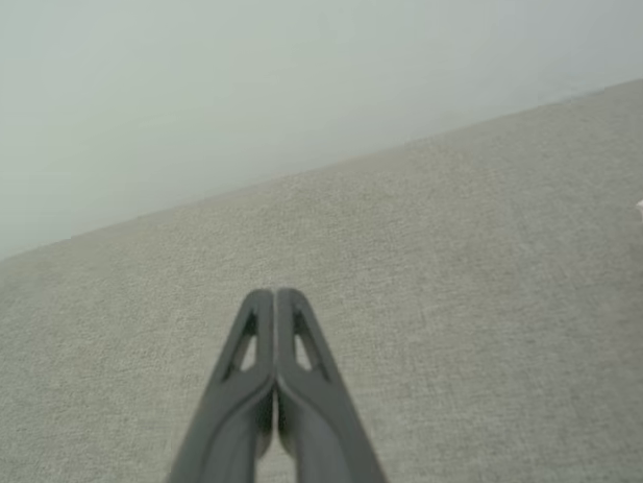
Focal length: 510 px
The spot at pixel 575,106 closer than 20 centimeters to the lens? (yes/no)
no
Would the spot at pixel 463,329 be farther from the viewpoint than the spot at pixel 467,133? (yes/no)
no
What's the extra depth of the spot at pixel 53,99 beyond the spot at pixel 273,479 in cm?
41.5 centimeters
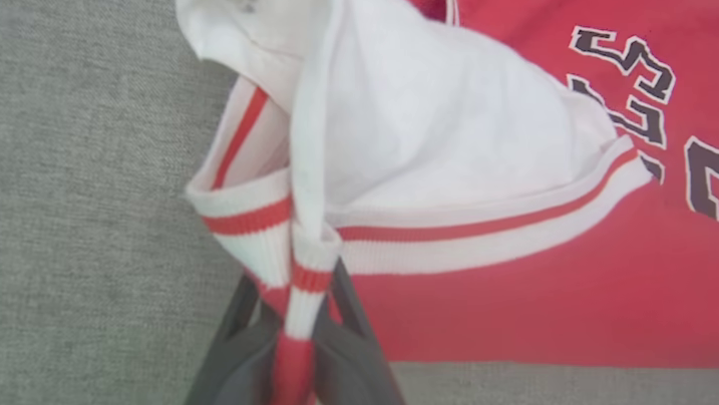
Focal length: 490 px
The spot at pixel 81,77 closer than 23 centimeters to the lens? (yes/no)
yes
Would the spot at pixel 650,47 be farther from the viewpoint than the spot at pixel 98,290? (yes/no)
yes
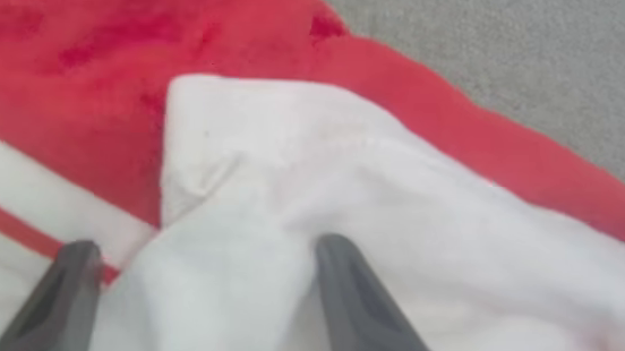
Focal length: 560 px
The spot at pixel 297,19 closer than 34 centimeters to the lens? (yes/no)
yes
Would the spot at pixel 164,83 be farther from the viewpoint than the spot at pixel 437,57? (yes/no)
no
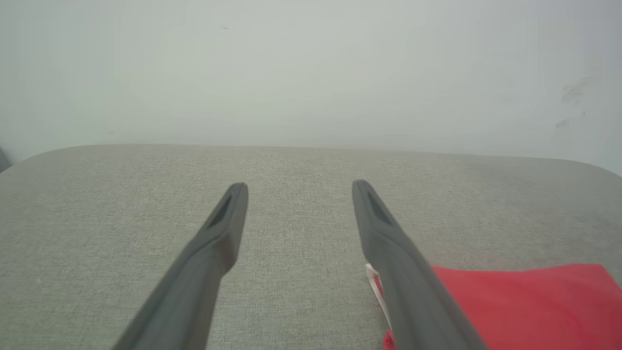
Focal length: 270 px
The spot at pixel 440,131 closer than 160 centimeters to the lens? (yes/no)
yes
Would the spot at pixel 547,71 be farther from the viewpoint than the spot at pixel 61,270? (yes/no)
yes
